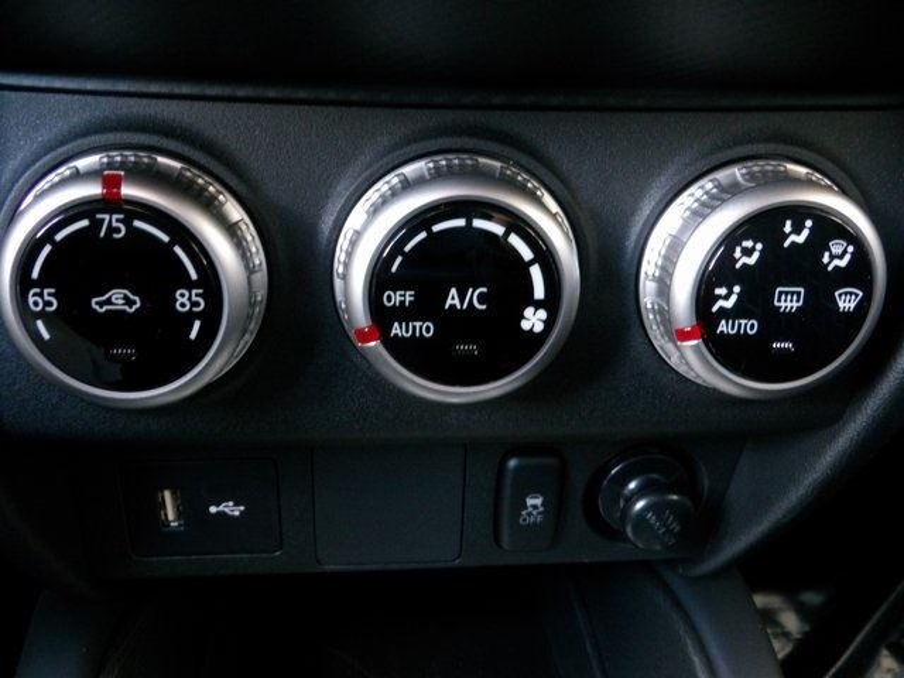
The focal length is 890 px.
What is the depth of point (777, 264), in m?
0.20
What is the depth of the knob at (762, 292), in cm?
21.4
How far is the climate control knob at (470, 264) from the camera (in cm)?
20.6
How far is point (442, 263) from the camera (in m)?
0.20
